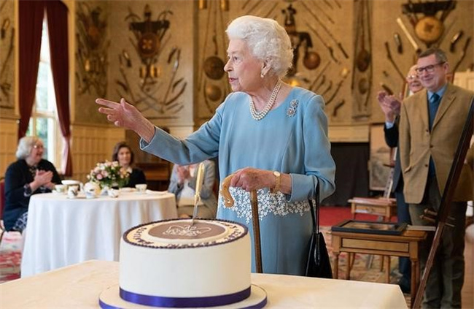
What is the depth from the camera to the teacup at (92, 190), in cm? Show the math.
Edge pixels: (83, 190), (100, 190)
Physical span across the line of sight ~ 15.7 cm
Span in the image = 100 - 83 = 17 px
Focal length ~ 520 px
Depth = focal length * physical span / span in the image = 520 * 15.7 / 17 = 480.2 cm
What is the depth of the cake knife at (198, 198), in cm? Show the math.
Edge pixels: (201, 162), (193, 224)
Physical span across the line of sight ~ 15.1 cm
Span in the image = sqrt((201 - 193)**2 + (224 - 162)**2) = 63 px
Depth = focal length * physical span / span in the image = 520 * 15.1 / 63 = 124.6 cm
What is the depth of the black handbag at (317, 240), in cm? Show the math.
Edge pixels: (318, 183), (318, 277)
Physical span across the line of sight ~ 31.6 cm
Span in the image = 277 - 183 = 94 px
Depth = focal length * physical span / span in the image = 520 * 31.6 / 94 = 174.8 cm
